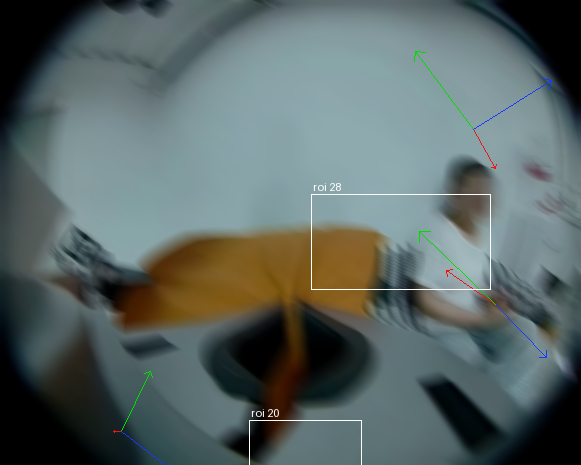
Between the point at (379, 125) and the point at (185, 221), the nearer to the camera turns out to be the point at (379, 125).
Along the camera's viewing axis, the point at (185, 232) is one hundred nineteen centimetres out.
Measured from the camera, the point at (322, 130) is fifty-nine centimetres away.
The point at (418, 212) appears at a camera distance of fifty-five centimetres.
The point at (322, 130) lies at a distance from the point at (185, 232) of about one hundred forty-six centimetres.
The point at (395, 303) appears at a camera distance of sixty-one centimetres.
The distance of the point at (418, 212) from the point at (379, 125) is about forty-seven centimetres.
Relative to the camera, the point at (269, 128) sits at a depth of sixty-six centimetres.
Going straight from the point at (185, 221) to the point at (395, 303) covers one hundred seventy-seven centimetres.
